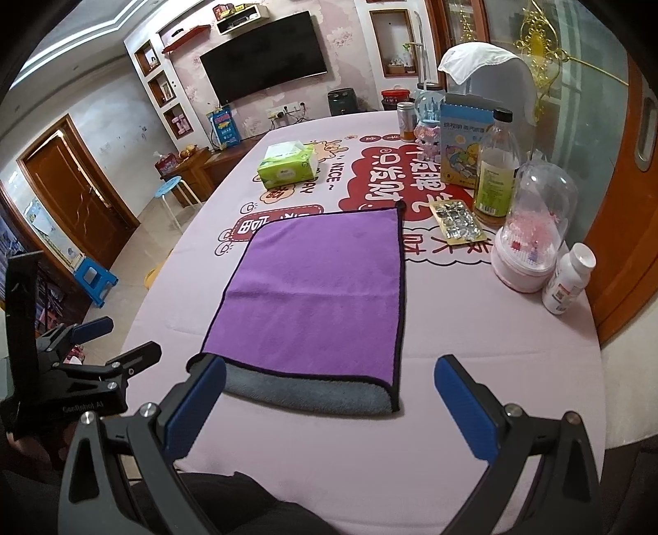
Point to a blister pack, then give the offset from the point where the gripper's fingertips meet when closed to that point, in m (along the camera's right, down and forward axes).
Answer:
(457, 222), offset (0.212, -0.138, 0.249)

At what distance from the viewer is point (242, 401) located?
11.62 inches

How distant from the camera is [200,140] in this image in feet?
7.063

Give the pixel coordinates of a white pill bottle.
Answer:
[568,280]

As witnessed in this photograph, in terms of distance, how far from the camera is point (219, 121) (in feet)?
6.503

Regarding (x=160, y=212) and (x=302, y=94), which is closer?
(x=302, y=94)

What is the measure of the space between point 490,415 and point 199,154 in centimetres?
279.7

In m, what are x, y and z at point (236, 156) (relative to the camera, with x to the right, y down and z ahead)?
(-0.876, -1.171, 2.008)

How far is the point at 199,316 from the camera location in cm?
40.3

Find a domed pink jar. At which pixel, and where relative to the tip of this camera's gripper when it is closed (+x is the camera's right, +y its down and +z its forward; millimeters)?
(531, 243), offset (273, -91, 132)

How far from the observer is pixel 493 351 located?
25.6 centimetres

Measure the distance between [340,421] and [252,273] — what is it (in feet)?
0.928

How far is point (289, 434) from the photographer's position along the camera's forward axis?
258 mm

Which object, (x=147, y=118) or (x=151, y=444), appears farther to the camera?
(x=147, y=118)

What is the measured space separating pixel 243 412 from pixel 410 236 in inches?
14.41

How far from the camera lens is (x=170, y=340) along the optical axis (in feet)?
1.265

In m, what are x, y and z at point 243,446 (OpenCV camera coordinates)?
(-0.110, 0.207, 0.256)

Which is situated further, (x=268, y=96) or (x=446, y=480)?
(x=268, y=96)

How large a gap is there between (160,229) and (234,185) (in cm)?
236.0

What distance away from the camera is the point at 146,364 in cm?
14.9

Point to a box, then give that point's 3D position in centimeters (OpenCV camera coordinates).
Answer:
(465,140), at (24.8, -26.2, 36.1)
